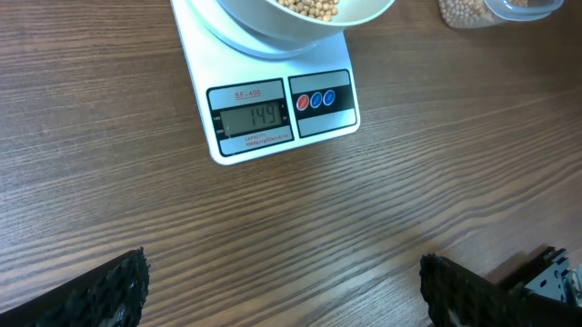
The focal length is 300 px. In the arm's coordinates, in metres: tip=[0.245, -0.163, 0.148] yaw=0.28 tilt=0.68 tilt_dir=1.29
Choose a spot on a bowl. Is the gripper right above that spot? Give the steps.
Bowl: pixel (261, 14)
Spot straight below the gripper: (212, 224)
Error right in the picture ≈ 0.012 m
Error up in the picture ≈ 0.136 m
Picture right, in the arm's axes = (cos(yaw), sin(yaw)) = (cos(0.28), sin(0.28)) = (0.961, 0.276)
Picture up, in the arm's axes = (-sin(yaw), cos(yaw)) = (-0.276, 0.961)
Move = error right · picture right + error up · picture up = 0.012 · (0.961, 0.276) + 0.136 · (-0.276, 0.961) = (-0.026, 0.134) m
Target = tip + move = (0.245, -0.163) + (-0.026, 0.134) = (0.219, -0.029) m
Distance to move = √((-0.026)² + 0.134²) = 0.136 m
Lined up (within 0.02 m)? 0.136 ≥ 0.02, so no
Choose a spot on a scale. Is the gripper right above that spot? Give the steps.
Scale: pixel (275, 86)
Spot straight below the gripper: (212, 224)
Error right in the picture ≈ 0.045 m
Error up in the picture ≈ 0.116 m
Picture right, in the arm's axes = (cos(yaw), sin(yaw)) = (cos(0.28), sin(0.28)) = (0.961, 0.276)
Picture up, in the arm's axes = (-sin(yaw), cos(yaw)) = (-0.276, 0.961)
Move = error right · picture right + error up · picture up = 0.045 · (0.961, 0.276) + 0.116 · (-0.276, 0.961) = (0.011, 0.124) m
Target = tip + move = (0.245, -0.163) + (0.011, 0.124) = (0.256, -0.039) m
Distance to move = √(0.011² + 0.124²) = 0.124 m
Lined up (within 0.02 m)? 0.124 ≥ 0.02, so no
